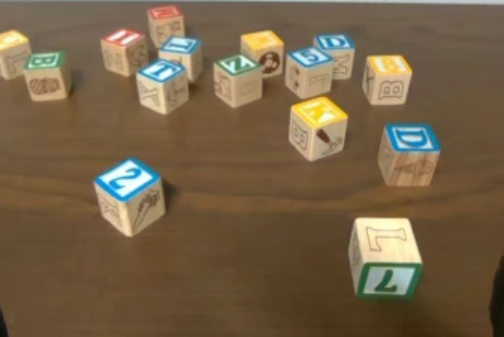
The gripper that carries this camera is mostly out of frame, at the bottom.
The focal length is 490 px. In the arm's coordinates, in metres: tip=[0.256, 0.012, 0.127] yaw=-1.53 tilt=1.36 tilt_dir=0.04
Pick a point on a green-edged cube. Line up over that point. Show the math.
Green-edged cube: pixel (385, 261)
Spot straight below the gripper: below the picture
Offset right in the picture ≈ 0.070 m
Offset up in the picture ≈ 0.106 m
Picture right, in the arm's axes = (cos(yaw), sin(yaw)) = (cos(-1.53), sin(-1.53)) = (0.041, -0.999)
Picture up, in the arm's axes = (-sin(yaw), cos(yaw)) = (0.999, 0.041)
Move = offset right × picture right + offset up × picture up = 0.070 × (0.041, -0.999) + 0.106 × (0.999, 0.041) = (0.109, -0.066) m
Goal = tip + move = (0.256, 0.012) + (0.109, -0.066) = (0.365, -0.054) m
Length of the move = √(0.109² + (-0.066)²) = 0.127 m
Lined up before moving (within 0.02 m)? 0.127 ≥ 0.02, so no
